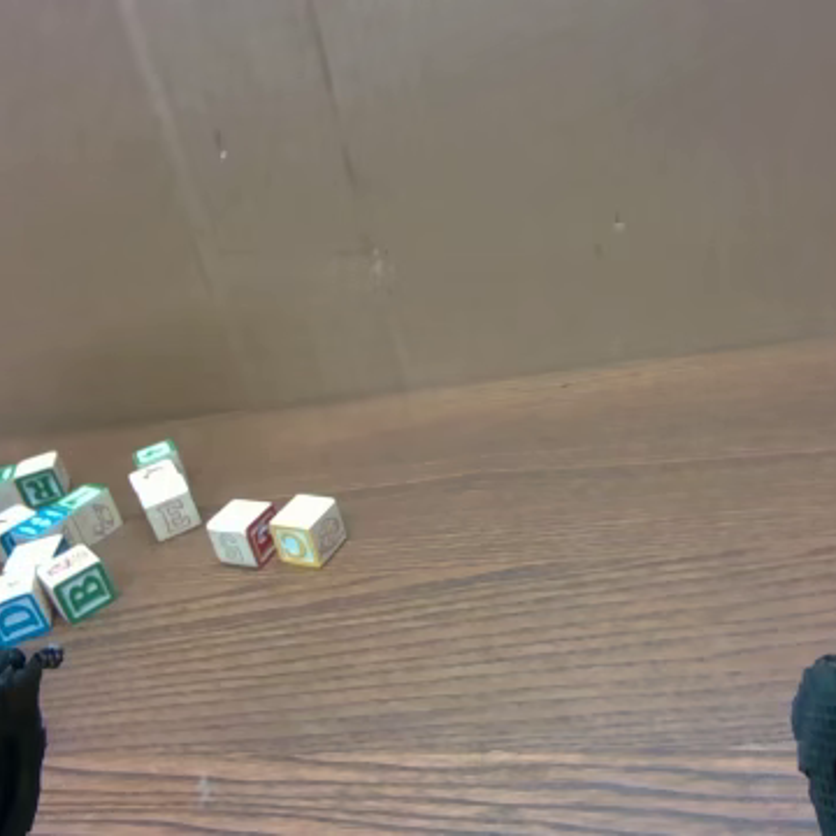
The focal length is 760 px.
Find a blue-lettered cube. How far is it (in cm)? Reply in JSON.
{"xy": [12, 600], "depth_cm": 42.8}
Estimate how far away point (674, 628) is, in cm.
34.3
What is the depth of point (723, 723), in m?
0.292
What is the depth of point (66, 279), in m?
0.666
